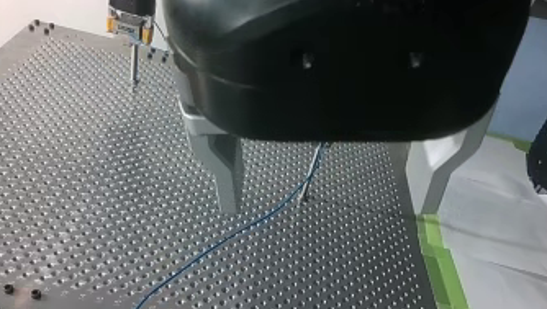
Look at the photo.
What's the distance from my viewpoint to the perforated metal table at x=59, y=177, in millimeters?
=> 723
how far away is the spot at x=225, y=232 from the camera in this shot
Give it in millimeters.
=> 706
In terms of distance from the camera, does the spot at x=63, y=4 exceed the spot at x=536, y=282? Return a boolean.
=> True
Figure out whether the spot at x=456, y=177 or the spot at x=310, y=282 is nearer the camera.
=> spot at x=310, y=282
